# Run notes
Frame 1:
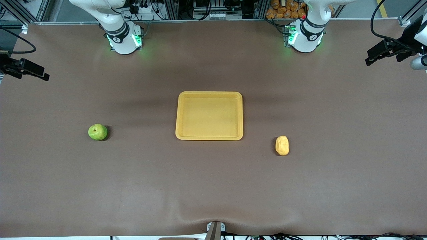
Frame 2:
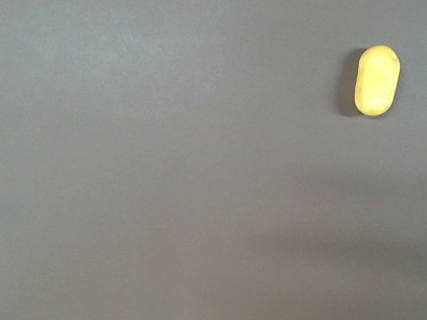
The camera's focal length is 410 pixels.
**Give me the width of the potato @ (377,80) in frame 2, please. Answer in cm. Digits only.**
5.4

